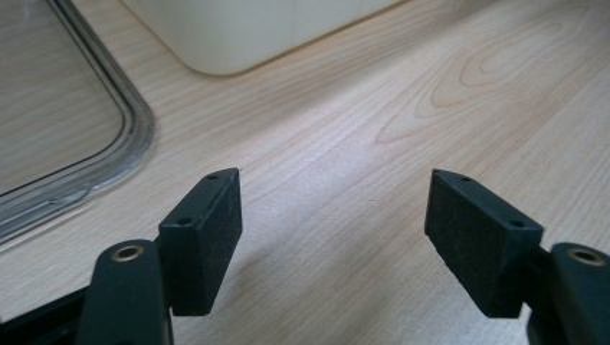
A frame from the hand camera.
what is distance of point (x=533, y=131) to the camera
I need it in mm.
Roughly 165 mm.

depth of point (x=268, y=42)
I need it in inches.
Roughly 6.5 in.

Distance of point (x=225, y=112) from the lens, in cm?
Roughly 15.5 cm.

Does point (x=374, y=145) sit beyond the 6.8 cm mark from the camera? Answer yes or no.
Yes.

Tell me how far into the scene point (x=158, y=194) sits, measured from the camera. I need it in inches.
Roughly 5.0 in.

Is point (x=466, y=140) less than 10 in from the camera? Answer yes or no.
Yes.

